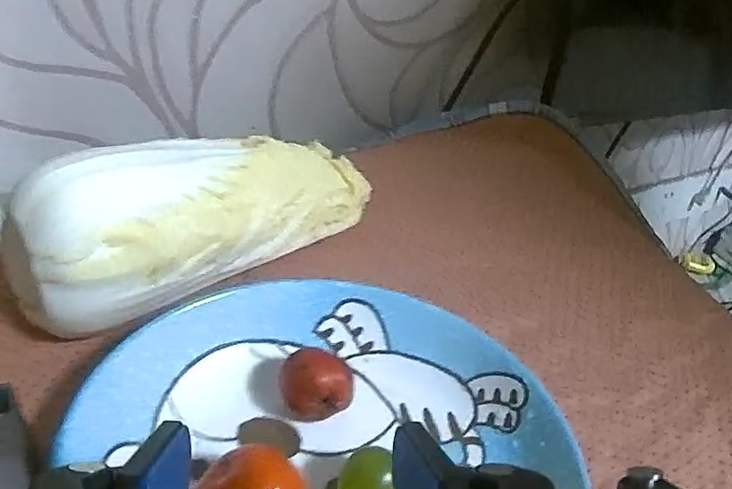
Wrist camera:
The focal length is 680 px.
**Quick one: the red fruit at pixel x=316, y=384 narrower than 1 centimeter? Answer yes or no.**
No.

**The location of the blue cartoon plate at pixel x=206, y=363: how do I move the red fruit at pixel x=316, y=384 there, using the camera's left/right, up/down and forward/back? Answer in cm.**
4.7 to the left, then 0.5 up, then 2.3 forward

